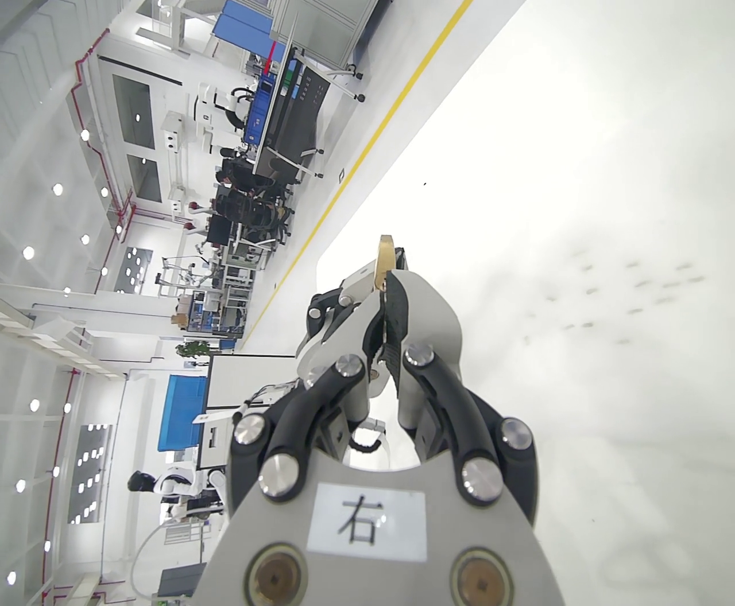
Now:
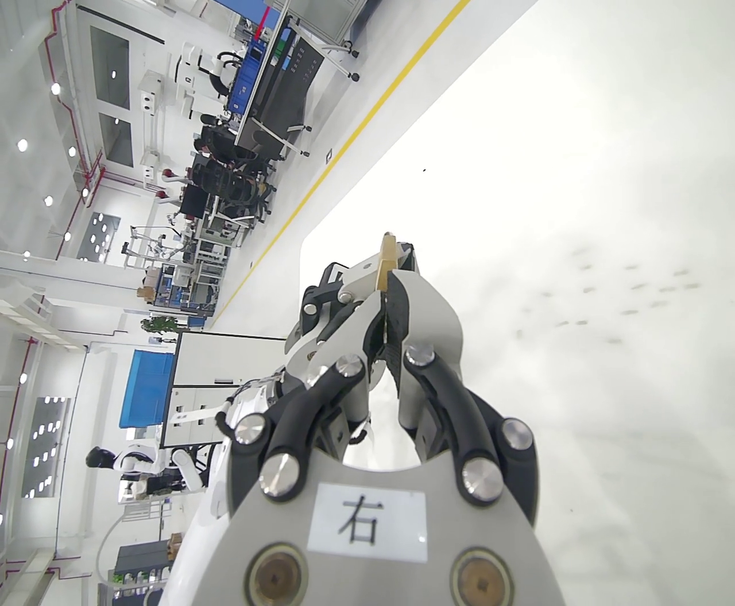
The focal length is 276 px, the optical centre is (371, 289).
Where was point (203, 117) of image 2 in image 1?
[222, 150]
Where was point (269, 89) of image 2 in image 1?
[281, 118]
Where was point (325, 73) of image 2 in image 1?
[333, 98]
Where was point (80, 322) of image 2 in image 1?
[119, 351]
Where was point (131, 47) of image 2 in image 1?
[152, 91]
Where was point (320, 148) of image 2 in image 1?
[332, 169]
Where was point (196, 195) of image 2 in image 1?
[221, 224]
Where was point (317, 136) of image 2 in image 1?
[329, 158]
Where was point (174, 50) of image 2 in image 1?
[192, 90]
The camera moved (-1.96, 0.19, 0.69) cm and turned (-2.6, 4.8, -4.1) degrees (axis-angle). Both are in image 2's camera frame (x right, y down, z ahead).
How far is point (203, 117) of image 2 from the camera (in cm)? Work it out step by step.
Same point in image 1: (222, 150)
Lens distortion: too large to triangulate
Depth by eye: about 351.3 cm
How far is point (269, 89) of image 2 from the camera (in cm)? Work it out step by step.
Same point in image 1: (281, 118)
Lens distortion: too large to triangulate
Depth by eye: about 251.0 cm
